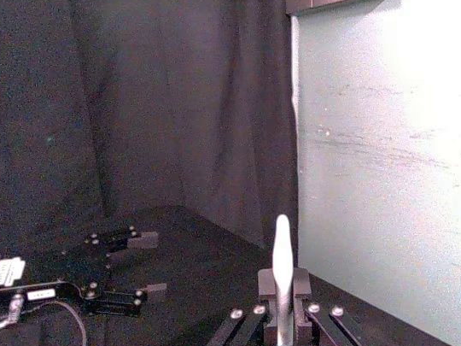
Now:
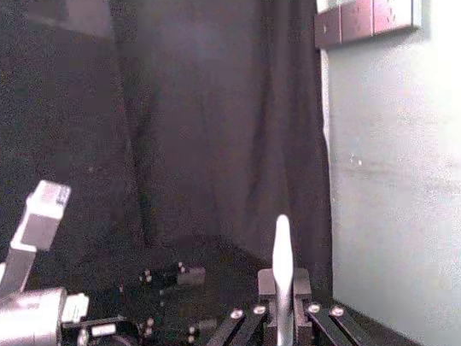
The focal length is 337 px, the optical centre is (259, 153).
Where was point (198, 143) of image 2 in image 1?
[161, 110]
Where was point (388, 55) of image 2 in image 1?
[359, 22]
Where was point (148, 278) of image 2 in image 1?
[95, 242]
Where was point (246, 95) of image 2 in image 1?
[212, 61]
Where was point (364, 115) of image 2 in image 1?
[333, 85]
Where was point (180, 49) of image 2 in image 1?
[141, 7]
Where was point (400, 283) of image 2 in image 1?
[363, 251]
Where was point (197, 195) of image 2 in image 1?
[161, 164]
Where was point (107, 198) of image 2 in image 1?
[62, 166]
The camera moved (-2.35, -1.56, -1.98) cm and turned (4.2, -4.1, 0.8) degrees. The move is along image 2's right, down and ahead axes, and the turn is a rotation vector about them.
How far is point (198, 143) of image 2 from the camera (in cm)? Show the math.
In image 1: (161, 110)
Lens distortion: small
Without the rotation = (161, 110) rotated by (-4.2, 4.1, -0.8) degrees = (187, 137)
Disparity in x = 187 - 198 = -11 px
Pixels from centre = 187 - 259 = -72 px
Depth = (focal length * move right - pixels from centre * move ahead) / disparity = (337 * (-2.35) - (-72) * (-1.98)) / (-11) = (-791.95 - 142.56) / (-11) = -934.51 / (-11) = 85.0 cm
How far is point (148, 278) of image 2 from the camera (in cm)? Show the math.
In image 1: (95, 242)
Lens distortion: small
Without the rotation = (95, 242) rotated by (-4.2, 4.1, -0.8) degrees = (122, 268)
Disparity in x = 122 - 148 = -26 px
Pixels from centre = 122 - 259 = -137 px
Depth = (focal length * move right - pixels from centre * move ahead) / disparity = (337 * (-2.35) - (-137) * (-1.98)) / (-26) = (-791.95 - 271.26) / (-26) = -1063.21 / (-26) = 40.9 cm
